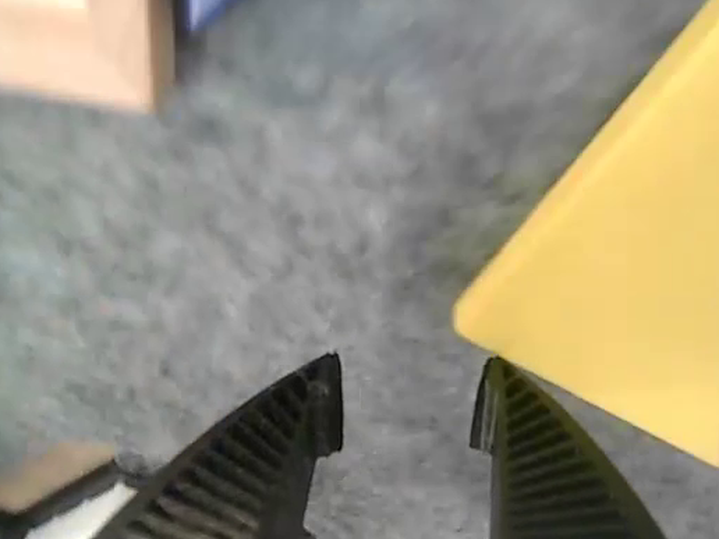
What is the depth value of the yellow triangle at [633, 262]?
11.3 cm.
How far is it from the spot at [694, 315] over to the yellow triangle at [633, 262]?
1.8 cm or so.
What's farther from the viewpoint: the spot at [422, 401] or the spot at [120, 194]?
That's the spot at [422, 401].
Which is the closer of the two, the spot at [121, 20] or the spot at [303, 336]?
The spot at [121, 20], I think.
i need the depth for the spot at [640, 411]
Roughly 13.4 cm from the viewpoint.
